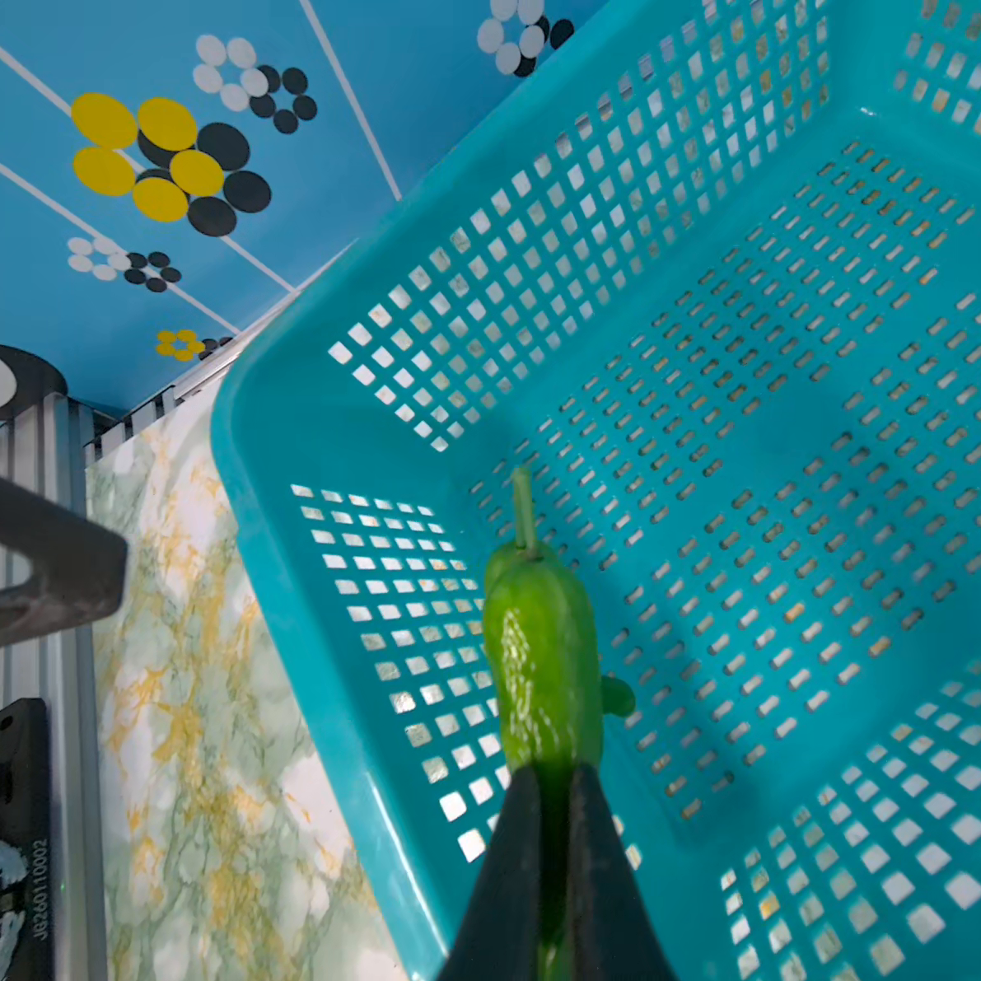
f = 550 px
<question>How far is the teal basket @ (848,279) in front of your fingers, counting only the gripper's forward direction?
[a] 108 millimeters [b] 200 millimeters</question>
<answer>b</answer>
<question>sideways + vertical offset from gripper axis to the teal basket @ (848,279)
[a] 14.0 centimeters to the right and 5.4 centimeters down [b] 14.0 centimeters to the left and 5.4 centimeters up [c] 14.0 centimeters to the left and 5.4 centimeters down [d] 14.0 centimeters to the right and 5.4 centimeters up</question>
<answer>d</answer>
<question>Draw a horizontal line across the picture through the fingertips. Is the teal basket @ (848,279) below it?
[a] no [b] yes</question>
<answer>a</answer>
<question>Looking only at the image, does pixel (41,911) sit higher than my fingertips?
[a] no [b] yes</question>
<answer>a</answer>
